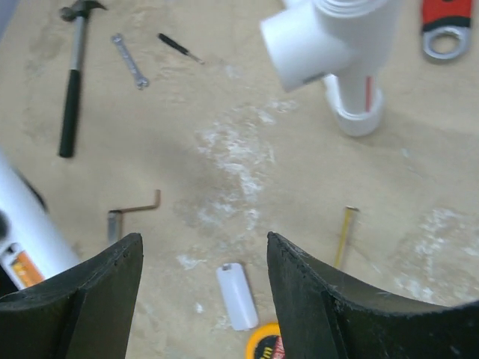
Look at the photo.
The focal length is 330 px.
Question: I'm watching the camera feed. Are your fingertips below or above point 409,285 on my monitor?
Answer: In the shot, the fingertips are above point 409,285.

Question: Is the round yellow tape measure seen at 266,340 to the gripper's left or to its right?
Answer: Going by the photo, right.

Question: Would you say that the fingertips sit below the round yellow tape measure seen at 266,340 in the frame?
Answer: No.

